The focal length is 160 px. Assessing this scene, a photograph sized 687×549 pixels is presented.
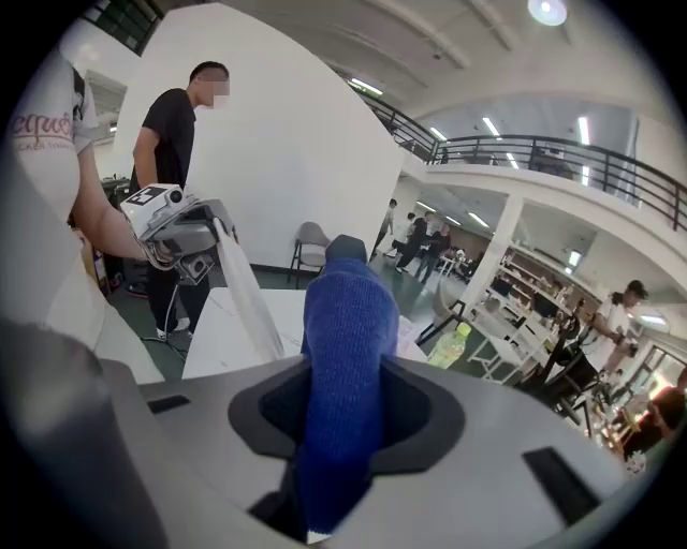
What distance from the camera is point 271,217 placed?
5.715 ft

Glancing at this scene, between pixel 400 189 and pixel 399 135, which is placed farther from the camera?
pixel 400 189

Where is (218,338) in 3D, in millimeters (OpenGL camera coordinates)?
(-336, -166, -342)

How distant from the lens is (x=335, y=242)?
1613 millimetres

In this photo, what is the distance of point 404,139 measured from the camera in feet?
10.83

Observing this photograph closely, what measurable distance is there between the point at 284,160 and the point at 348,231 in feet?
3.87

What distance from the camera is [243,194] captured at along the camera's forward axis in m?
1.50

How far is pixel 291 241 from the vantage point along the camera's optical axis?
198.0cm

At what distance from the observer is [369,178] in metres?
1.92

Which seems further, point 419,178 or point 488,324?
point 419,178

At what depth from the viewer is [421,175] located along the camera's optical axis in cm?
348.9

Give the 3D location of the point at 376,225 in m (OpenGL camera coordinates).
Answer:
(0.426, 0.721, -2.293)

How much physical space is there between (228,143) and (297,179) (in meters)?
0.87

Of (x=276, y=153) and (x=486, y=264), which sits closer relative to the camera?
(x=276, y=153)

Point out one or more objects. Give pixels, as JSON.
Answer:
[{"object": "plate", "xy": [249, 300]}, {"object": "cloth", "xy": [345, 355]}]

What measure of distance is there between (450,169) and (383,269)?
275.1 centimetres

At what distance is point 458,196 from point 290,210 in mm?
4753

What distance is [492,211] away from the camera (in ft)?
11.35
